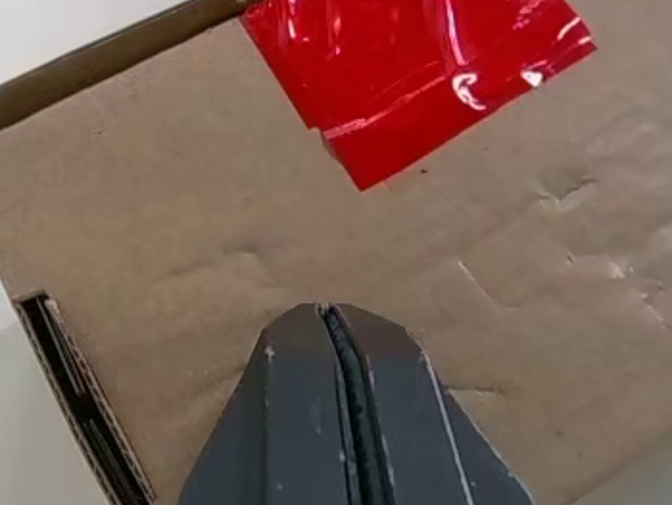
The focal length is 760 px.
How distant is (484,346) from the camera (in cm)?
10.2

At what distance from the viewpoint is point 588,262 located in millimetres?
107

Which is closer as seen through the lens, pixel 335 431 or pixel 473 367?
pixel 335 431

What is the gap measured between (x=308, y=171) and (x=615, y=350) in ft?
0.158

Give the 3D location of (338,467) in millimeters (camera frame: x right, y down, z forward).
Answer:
(0, 18, 65)

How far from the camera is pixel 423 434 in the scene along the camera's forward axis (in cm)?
7.0

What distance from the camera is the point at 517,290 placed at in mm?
105

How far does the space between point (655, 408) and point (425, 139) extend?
0.157 feet

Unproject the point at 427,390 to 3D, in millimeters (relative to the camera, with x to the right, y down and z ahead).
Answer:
(9, 15, 81)

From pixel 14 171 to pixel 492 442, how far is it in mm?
75

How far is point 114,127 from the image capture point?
110 mm

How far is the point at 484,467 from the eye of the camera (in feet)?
0.221

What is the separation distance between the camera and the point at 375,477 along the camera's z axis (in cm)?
6.4

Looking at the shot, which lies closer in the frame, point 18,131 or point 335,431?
point 335,431

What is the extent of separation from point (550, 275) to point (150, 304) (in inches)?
2.14

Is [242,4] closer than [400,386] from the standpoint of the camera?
No

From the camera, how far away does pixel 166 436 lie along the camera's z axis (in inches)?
3.65

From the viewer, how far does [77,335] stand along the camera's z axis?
0.098 m

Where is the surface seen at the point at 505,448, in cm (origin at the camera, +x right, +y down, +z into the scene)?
(2.1, 2.5, 9.6)

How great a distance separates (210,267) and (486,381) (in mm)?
40
